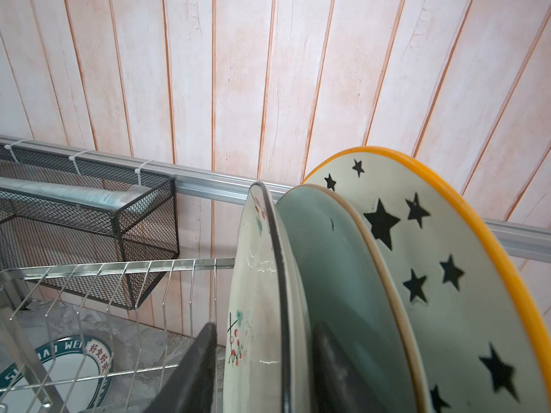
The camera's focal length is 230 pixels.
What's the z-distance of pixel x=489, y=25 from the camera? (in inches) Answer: 10.2
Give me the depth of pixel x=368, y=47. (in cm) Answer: 28.0
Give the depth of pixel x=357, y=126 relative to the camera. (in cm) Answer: 31.8
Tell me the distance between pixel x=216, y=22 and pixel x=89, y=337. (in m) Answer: 0.623
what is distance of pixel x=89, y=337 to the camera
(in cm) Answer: 49.2
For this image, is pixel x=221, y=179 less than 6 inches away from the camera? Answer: No
